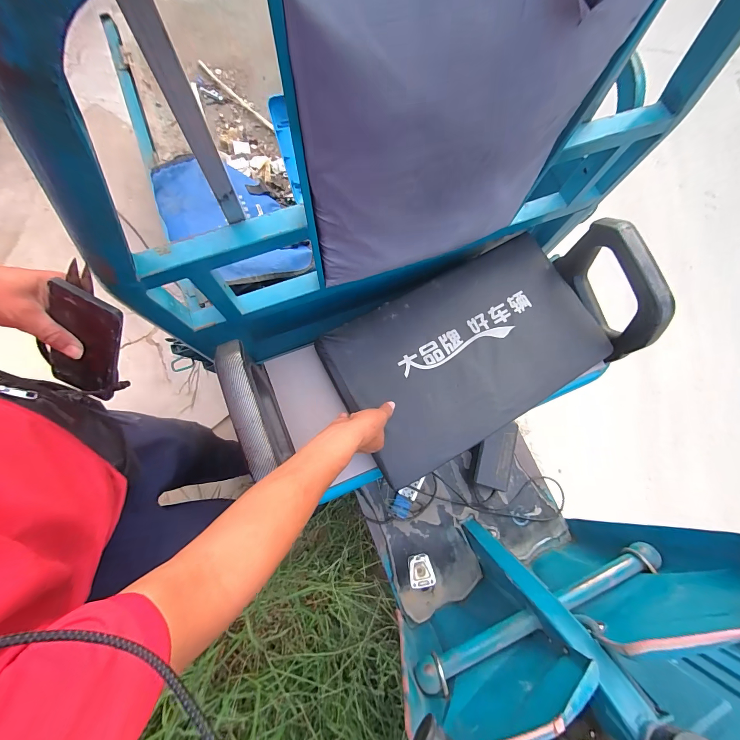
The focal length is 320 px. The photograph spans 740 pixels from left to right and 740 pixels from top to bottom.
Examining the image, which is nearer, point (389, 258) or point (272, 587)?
point (389, 258)

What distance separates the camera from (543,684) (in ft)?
1.860

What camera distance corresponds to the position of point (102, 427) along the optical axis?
0.466 m

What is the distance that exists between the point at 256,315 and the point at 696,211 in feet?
8.522

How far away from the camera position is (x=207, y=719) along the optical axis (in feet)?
2.834

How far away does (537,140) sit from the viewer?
1.462ft

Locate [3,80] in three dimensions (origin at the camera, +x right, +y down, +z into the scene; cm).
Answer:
(-24.7, -19.5, 21.4)

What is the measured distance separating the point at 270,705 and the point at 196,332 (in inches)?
41.21

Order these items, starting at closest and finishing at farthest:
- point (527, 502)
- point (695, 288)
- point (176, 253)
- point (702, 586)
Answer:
point (176, 253) → point (702, 586) → point (527, 502) → point (695, 288)

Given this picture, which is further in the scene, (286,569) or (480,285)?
(286,569)

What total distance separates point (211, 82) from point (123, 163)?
3.889ft

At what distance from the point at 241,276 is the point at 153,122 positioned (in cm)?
98.5

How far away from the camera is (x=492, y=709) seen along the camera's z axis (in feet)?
1.843

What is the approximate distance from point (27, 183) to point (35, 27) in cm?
229.2

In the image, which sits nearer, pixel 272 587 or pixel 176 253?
pixel 176 253

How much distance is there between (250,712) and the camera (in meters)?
0.872

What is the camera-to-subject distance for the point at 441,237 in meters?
0.563

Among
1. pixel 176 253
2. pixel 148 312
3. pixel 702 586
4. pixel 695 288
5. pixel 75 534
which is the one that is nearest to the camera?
pixel 75 534

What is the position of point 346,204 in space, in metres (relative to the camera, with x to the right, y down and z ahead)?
(-0.031, -0.217, 0.417)

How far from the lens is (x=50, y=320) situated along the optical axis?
37.4 centimetres

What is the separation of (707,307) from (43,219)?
350.4cm

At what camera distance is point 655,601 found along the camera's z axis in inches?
25.93

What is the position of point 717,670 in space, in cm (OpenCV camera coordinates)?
(83.4, 72.0, 76.3)
